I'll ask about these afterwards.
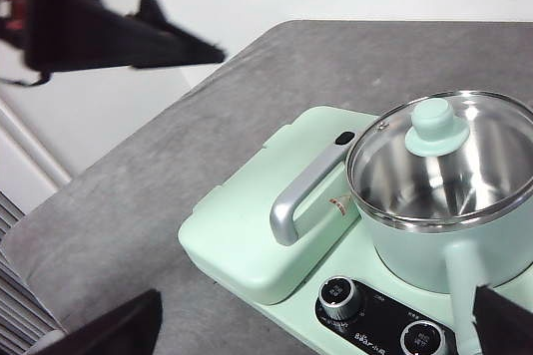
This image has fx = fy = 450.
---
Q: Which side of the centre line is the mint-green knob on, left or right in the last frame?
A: Right
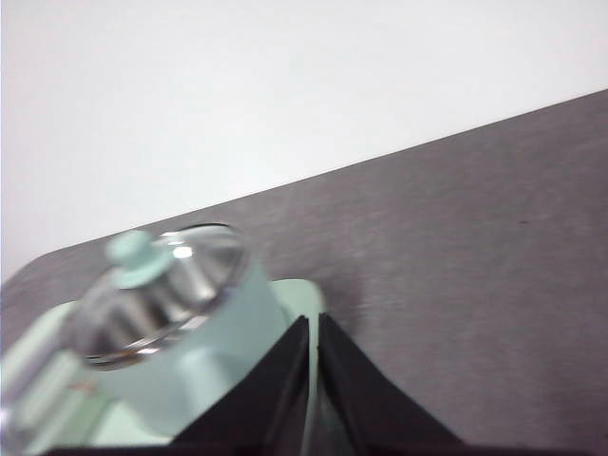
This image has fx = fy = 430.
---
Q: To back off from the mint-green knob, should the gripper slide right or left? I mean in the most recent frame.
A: Right
